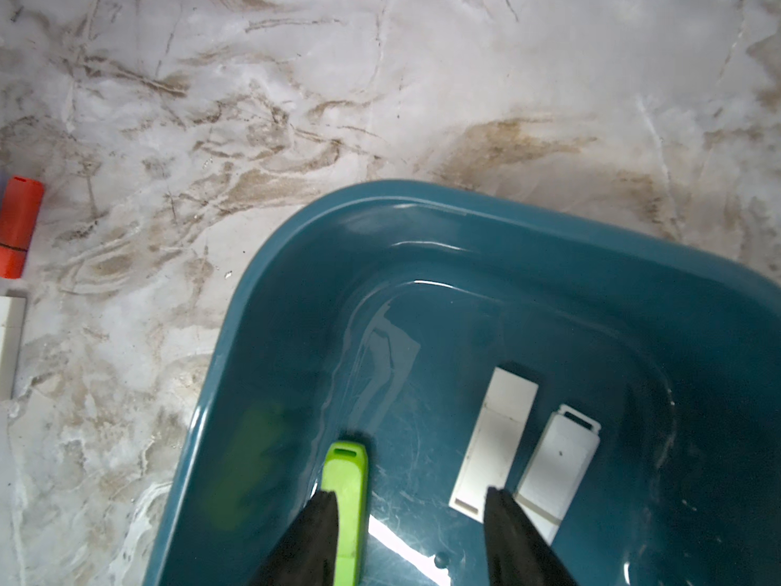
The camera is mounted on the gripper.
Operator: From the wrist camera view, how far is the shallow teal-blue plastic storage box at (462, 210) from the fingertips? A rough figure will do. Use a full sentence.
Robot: The distance from the fingertips to the shallow teal-blue plastic storage box at (462, 210) is 0.07 metres.
